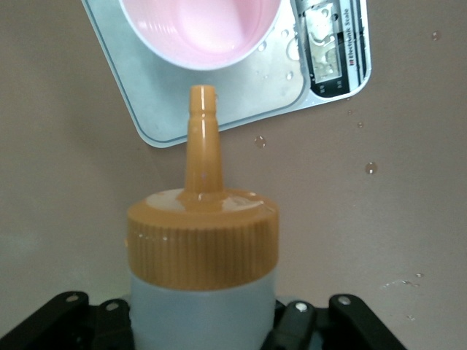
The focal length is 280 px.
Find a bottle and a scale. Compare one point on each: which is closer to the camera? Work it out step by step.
Bottle: at (203, 253), depth ~ 13.2 cm
Scale: at (311, 62), depth ~ 22.4 cm
Compare the depths: 13.2 < 22.4
Closer: bottle
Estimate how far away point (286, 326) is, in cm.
10.3
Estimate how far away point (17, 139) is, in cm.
27.9
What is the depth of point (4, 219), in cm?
31.5
